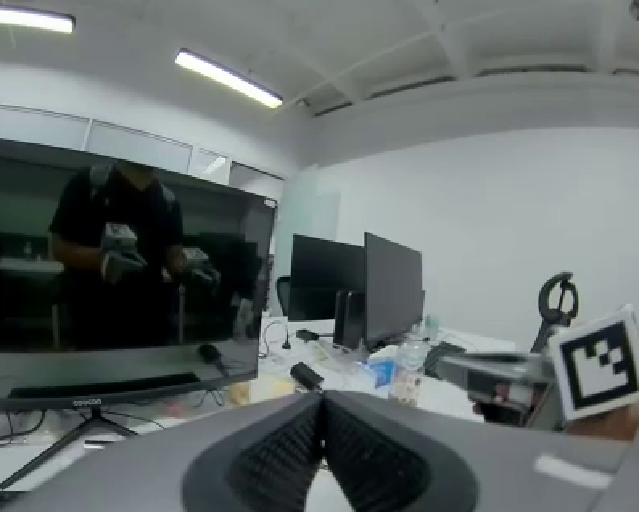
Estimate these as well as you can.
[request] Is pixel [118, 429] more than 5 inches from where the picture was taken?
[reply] Yes
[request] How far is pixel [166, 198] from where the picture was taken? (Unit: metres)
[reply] 0.318
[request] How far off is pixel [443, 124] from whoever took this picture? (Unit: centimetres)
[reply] 234.3
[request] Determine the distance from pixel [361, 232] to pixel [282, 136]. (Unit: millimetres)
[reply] 1968
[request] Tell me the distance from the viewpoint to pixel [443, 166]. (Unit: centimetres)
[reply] 229.5
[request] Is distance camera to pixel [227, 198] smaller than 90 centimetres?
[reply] Yes
